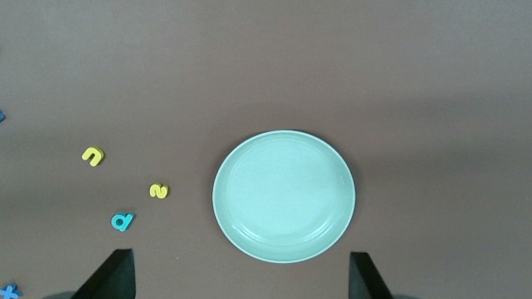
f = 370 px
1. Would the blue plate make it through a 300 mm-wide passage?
Yes
